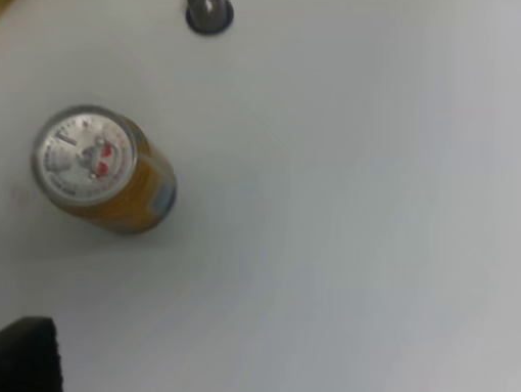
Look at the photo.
lateral correction for the small dark knob (centimetres; use signs: + is left) = 6.1
fingertips to the small dark knob along approach axis (centimetres) = 37.0
EE vertical move in image to aim at the small dark knob = up
